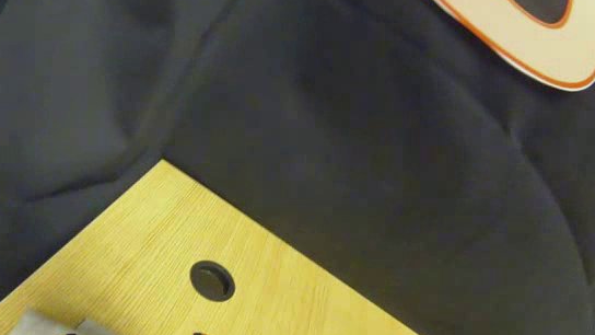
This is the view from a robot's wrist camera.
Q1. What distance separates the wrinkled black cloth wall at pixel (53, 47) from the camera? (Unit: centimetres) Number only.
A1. 27.5

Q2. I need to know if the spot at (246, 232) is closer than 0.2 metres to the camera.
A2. No

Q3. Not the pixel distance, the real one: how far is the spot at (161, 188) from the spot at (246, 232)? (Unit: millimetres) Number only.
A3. 134

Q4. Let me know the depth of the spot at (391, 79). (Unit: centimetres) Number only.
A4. 36.4

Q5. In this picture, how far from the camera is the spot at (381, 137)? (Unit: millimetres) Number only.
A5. 404

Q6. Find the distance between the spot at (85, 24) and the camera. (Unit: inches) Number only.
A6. 11.0

